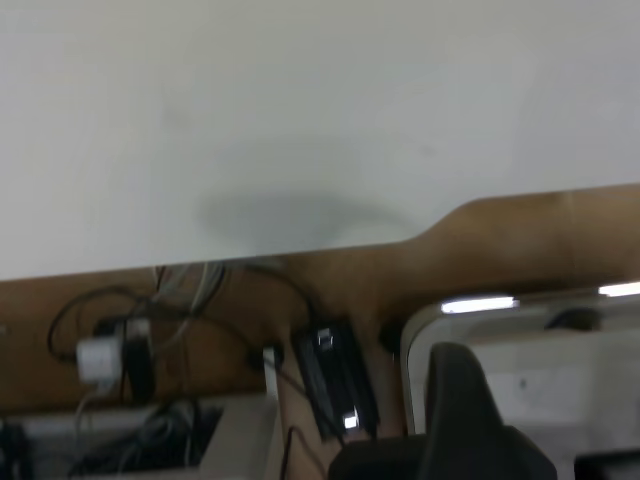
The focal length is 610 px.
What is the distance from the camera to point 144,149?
0.422m

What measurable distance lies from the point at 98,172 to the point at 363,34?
8.01 inches

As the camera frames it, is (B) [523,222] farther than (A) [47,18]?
Yes

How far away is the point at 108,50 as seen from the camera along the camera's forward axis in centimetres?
41.5

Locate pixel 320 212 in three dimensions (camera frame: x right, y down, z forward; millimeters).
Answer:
(-4, -24, 427)

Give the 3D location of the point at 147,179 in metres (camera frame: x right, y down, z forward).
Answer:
(-0.123, -0.047, 0.424)

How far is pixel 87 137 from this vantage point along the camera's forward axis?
0.421 metres

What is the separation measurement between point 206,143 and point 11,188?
13.7cm

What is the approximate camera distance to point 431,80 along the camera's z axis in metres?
0.418

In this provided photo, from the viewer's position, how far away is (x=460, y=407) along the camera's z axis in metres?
0.093

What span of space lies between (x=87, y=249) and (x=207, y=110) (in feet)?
0.420

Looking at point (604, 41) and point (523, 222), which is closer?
point (604, 41)

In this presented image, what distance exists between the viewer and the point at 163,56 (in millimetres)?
415

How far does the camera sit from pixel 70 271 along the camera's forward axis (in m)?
0.430

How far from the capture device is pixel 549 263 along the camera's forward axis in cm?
53.7

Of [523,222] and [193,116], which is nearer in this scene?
[193,116]

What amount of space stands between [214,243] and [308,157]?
89 mm
